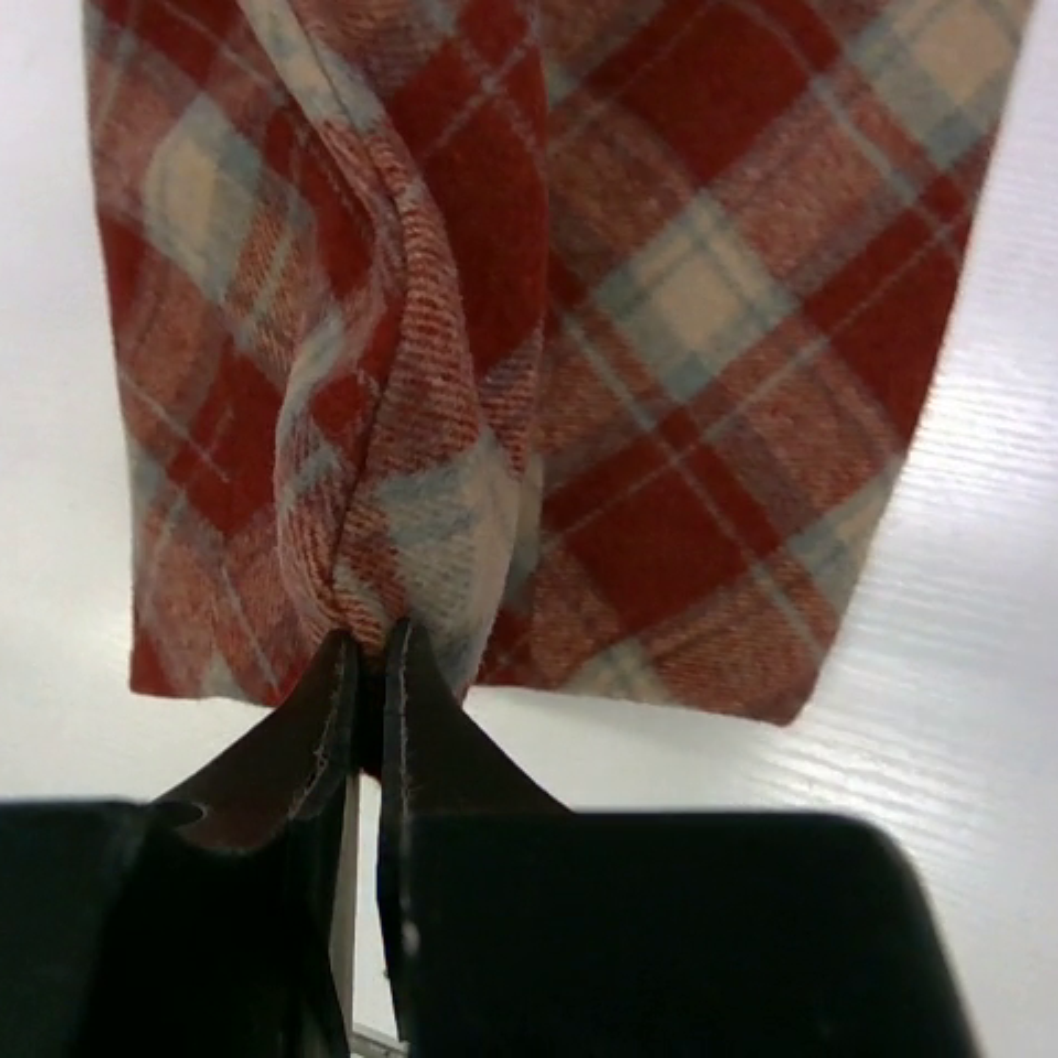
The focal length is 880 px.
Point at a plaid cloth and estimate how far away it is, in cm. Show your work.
Position in the image: (585, 331)
Endpoints: (117, 362), (935, 362)
Size in the image = 935 - 117 = 818 px
True size ≈ 24.9 cm
Distance from the camera = focal length × true size / size in the image = 880 × 24.9 / 818 = 26.8 cm
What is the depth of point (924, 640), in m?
0.246
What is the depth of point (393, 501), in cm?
14.7
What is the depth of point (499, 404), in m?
0.166
